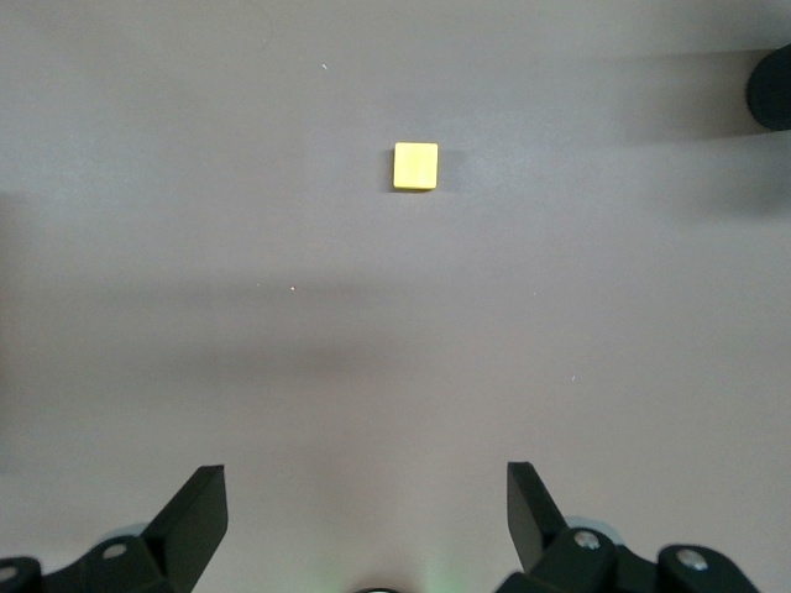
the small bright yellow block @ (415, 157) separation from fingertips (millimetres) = 442
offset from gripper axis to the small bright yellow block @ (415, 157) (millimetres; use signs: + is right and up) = [34, 175]
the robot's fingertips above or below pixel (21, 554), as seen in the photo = above
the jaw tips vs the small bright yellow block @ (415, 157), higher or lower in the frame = lower
